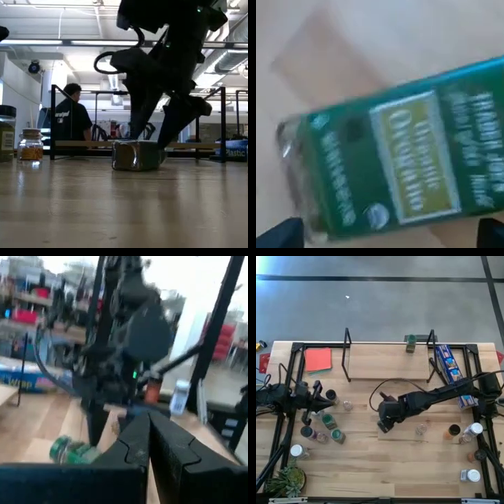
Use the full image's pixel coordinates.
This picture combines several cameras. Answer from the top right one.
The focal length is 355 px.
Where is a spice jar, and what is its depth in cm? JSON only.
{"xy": [463, 153], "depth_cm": 9.8}
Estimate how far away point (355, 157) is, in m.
0.105
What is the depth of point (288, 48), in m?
0.150
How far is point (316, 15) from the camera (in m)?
0.146
